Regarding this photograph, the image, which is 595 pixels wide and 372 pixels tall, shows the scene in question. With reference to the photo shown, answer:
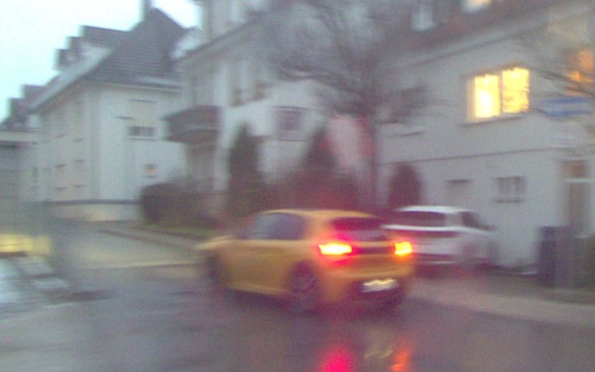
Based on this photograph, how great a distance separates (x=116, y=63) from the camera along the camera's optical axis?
40.8m

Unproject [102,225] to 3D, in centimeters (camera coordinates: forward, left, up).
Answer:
(3478, 894, -180)

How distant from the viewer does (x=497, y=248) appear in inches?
755

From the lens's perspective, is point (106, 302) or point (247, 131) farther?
point (247, 131)

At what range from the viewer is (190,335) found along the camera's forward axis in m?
8.35

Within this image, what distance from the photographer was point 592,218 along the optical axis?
1632 cm

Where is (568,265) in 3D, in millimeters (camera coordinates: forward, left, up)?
(14502, -5583, -1553)

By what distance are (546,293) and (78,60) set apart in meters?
39.0

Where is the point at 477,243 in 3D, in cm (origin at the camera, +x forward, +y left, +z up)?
(1573, -398, -121)

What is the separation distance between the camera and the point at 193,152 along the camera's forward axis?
31.8m

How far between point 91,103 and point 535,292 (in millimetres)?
31468

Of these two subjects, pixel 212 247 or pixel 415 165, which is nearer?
pixel 212 247

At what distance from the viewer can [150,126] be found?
40.9 m

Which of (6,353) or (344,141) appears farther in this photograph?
(344,141)

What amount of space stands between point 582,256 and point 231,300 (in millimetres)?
6388

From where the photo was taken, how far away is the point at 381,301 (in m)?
9.84

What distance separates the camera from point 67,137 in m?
44.0

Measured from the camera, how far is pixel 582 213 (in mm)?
16855

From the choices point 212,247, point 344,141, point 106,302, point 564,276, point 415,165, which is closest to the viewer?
point 106,302

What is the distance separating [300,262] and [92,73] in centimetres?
3149

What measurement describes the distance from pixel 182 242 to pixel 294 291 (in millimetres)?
13341

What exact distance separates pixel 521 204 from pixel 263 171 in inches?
389

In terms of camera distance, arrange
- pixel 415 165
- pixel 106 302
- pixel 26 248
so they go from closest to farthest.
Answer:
pixel 106 302
pixel 26 248
pixel 415 165
